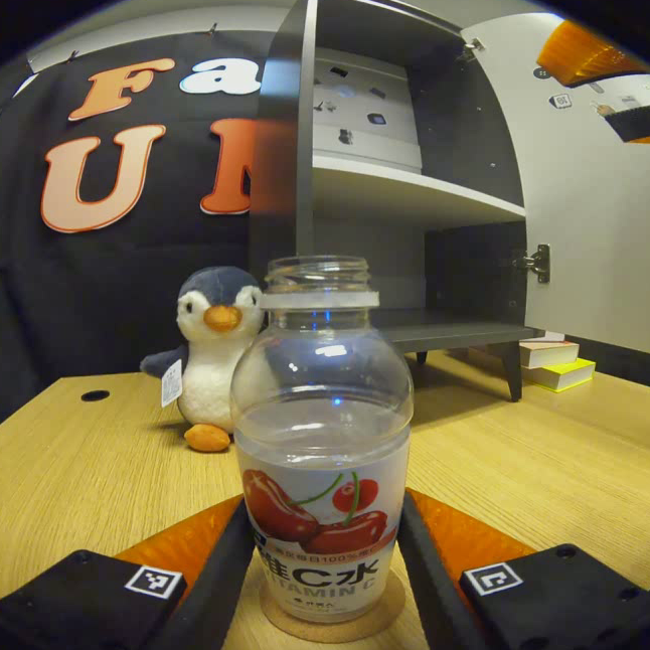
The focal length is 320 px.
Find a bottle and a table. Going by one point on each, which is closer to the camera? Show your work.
Bottle: pixel (322, 458), depth ≈ 9.2 cm
Table: pixel (83, 478), depth ≈ 25.8 cm
Comparison: 9.2 < 25.8
Closer: bottle
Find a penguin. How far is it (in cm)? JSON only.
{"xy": [211, 352], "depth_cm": 34.8}
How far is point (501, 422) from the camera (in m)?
0.387
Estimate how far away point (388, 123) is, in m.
0.537
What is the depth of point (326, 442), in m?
0.093
